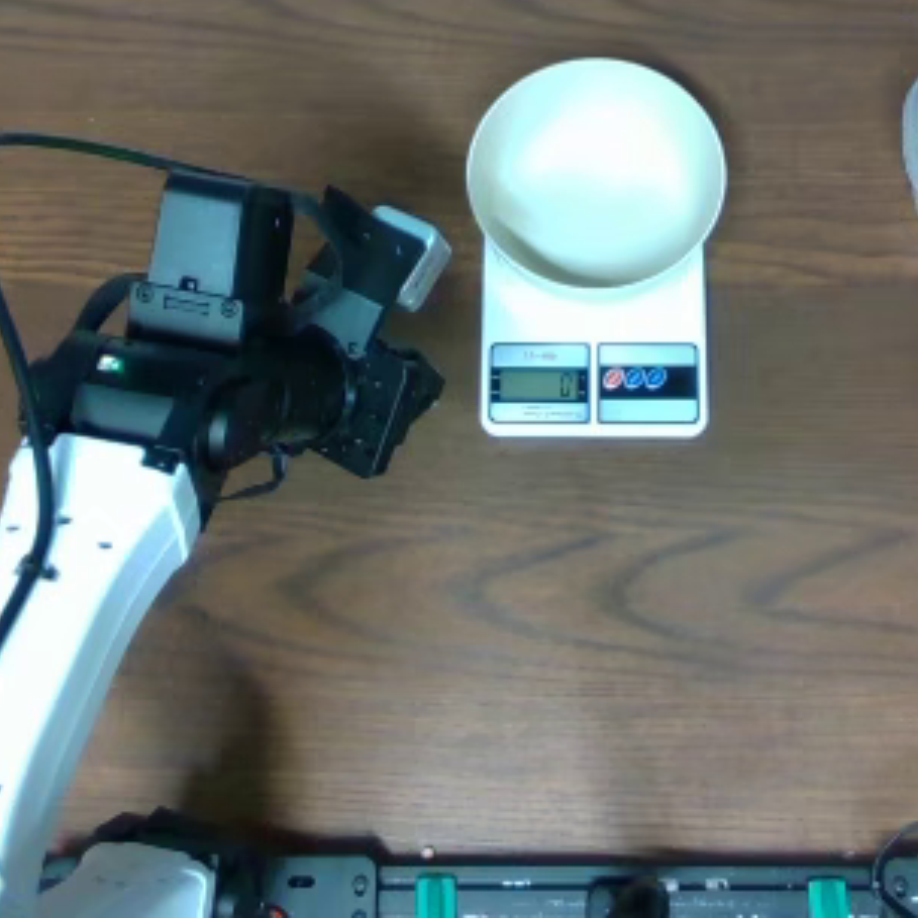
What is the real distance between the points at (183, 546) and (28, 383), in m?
0.092
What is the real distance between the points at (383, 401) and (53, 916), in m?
0.271
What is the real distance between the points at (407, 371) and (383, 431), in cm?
3.4
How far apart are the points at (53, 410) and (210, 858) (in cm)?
28.1
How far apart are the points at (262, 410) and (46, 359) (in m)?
0.090
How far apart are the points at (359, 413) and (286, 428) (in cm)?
4.9
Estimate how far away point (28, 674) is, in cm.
45.8
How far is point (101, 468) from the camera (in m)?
0.511
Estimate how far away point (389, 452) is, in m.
0.696
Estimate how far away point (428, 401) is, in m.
0.774
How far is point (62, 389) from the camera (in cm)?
53.4
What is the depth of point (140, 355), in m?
0.548
